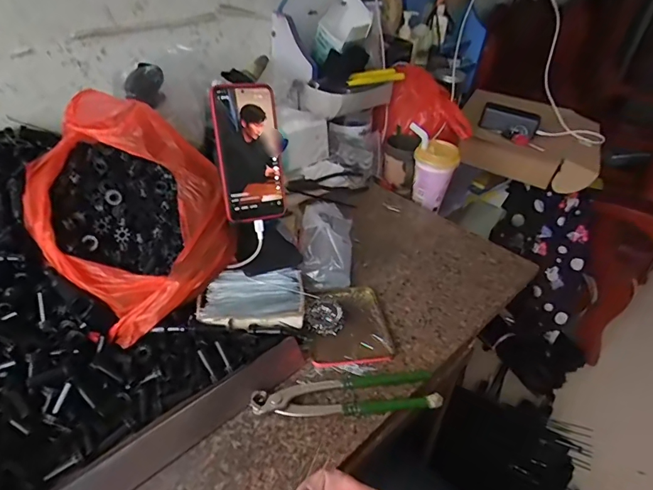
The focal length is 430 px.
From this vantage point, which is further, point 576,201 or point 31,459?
point 576,201

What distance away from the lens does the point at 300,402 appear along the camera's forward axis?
45.4 centimetres

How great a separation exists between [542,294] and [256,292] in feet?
3.713

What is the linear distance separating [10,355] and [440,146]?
0.698m

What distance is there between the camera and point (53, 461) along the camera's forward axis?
386 mm

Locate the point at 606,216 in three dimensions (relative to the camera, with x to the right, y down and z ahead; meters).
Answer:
(0.777, -0.079, 1.181)

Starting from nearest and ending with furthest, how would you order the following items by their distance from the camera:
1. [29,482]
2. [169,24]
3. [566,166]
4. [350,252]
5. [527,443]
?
[29,482] < [350,252] < [169,24] < [566,166] < [527,443]

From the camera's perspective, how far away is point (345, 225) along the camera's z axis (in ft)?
2.085

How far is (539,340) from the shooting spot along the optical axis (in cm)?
141.9

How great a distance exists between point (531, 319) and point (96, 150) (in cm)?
134.2

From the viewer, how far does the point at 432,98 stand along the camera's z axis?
0.932 metres

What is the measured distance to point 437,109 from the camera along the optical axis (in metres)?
0.922

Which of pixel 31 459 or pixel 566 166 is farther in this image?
pixel 566 166

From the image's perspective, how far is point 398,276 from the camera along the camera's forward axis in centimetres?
62.8

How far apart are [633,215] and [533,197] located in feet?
0.831

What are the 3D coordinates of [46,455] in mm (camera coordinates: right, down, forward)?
(-253, 190, 385)

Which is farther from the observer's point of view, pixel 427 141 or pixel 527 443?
pixel 527 443

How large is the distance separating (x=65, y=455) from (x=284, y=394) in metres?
0.207

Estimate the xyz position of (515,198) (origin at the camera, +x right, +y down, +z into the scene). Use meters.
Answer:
(0.552, -0.137, 1.247)

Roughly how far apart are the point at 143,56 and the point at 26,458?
2.097 ft

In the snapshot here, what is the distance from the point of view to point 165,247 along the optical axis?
19.84 inches

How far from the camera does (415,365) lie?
0.503 m

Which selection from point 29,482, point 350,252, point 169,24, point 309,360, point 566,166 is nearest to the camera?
point 29,482
